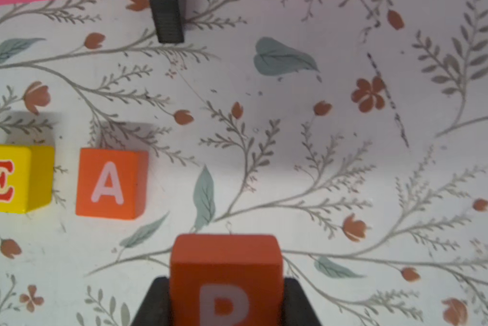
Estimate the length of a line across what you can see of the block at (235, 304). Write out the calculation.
Physical span ≈ 2.7 cm
Endpoints: (171, 304), (281, 304)
Span in pixels = 281 − 171 = 110 px
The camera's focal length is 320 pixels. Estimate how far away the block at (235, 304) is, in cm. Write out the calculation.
Depth = focal length × physical span ÷ span in pixels = 320 × 2.7 ÷ 110 = 7.9 cm
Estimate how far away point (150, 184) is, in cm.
16.7
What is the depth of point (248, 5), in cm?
16.8
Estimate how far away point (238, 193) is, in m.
0.162
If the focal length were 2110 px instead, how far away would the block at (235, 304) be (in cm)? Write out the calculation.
Depth = focal length × physical span ÷ span in pixels = 2110 × 2.7 ÷ 110 = 51.8 cm
